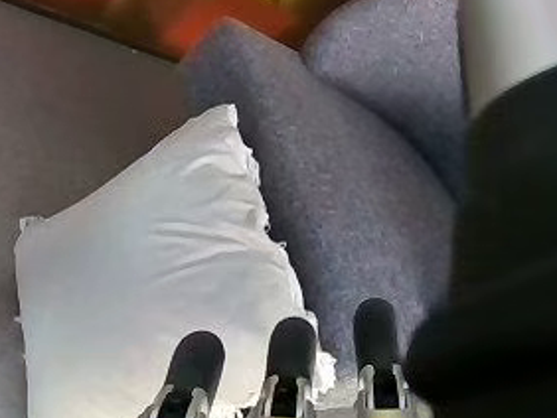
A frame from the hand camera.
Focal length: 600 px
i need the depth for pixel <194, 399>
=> 12.4 centimeters.
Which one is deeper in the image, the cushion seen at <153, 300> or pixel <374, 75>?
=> Pixel <374, 75>.
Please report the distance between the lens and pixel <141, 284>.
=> 67.3 centimeters.
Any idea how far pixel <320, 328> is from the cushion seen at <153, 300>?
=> 18.9 centimeters.
